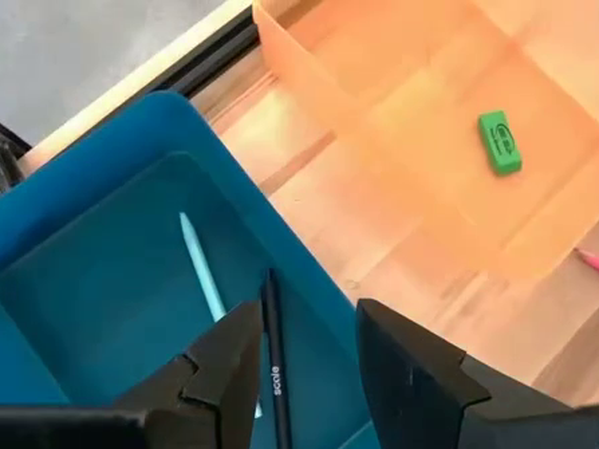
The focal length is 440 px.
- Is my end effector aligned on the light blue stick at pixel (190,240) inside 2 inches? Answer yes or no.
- No.
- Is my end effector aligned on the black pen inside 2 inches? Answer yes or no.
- No.
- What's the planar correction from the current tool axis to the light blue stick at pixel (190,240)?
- 2.8 inches left and 1.8 inches down.
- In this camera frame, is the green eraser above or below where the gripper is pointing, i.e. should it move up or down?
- Up.
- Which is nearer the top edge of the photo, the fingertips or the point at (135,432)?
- The fingertips.
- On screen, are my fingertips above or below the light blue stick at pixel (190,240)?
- Below.
